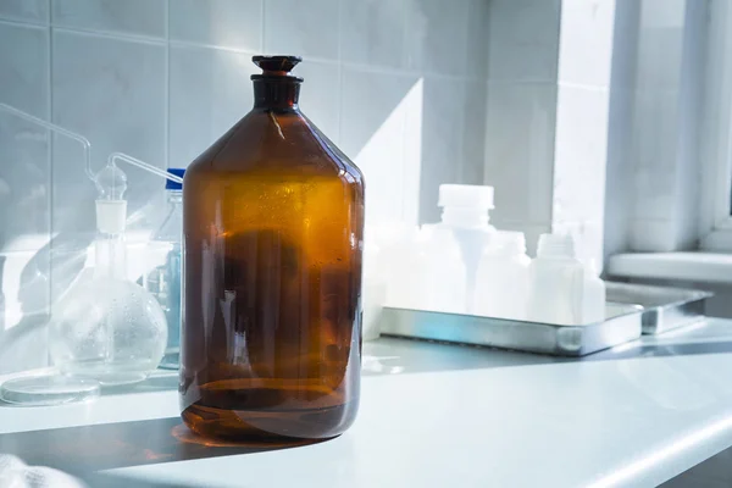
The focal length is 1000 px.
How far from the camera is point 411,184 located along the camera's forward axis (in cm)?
163

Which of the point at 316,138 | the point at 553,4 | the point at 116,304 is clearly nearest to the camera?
the point at 316,138

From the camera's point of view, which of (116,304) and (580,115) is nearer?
(116,304)

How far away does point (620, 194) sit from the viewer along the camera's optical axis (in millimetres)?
2045

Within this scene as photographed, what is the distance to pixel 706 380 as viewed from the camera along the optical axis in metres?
1.11

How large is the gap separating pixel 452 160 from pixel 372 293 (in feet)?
1.58

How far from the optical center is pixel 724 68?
2.17 metres

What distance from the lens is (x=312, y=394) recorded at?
80 centimetres

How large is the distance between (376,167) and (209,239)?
76 centimetres

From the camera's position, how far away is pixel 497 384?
1070 millimetres

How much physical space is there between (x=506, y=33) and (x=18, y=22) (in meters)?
1.03

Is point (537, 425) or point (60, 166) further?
point (60, 166)

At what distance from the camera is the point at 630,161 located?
2.06 metres

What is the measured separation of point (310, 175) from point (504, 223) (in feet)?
3.58

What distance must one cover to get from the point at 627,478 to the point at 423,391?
304mm

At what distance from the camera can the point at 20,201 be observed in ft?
3.38

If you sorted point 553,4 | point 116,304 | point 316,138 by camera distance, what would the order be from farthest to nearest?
point 553,4
point 116,304
point 316,138

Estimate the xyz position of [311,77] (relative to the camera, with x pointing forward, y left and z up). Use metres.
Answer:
(1.40, 0.08, 0.23)

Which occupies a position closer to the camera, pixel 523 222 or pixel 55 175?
pixel 55 175

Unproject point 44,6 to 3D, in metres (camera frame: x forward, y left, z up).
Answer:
(1.03, 0.33, 0.25)

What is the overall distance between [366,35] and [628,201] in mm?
825

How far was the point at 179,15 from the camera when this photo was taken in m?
1.19

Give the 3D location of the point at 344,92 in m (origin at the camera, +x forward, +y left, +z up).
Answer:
(1.46, 0.03, 0.22)
